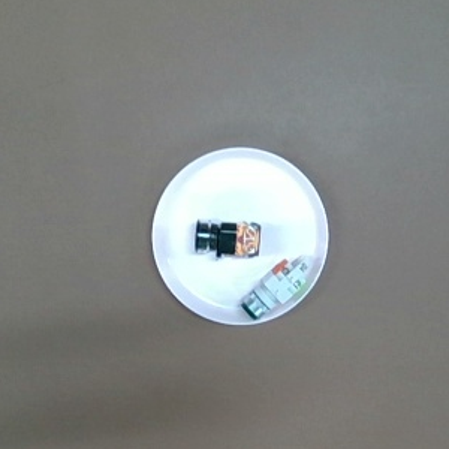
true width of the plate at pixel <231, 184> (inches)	7.3
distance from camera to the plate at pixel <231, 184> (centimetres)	60.9
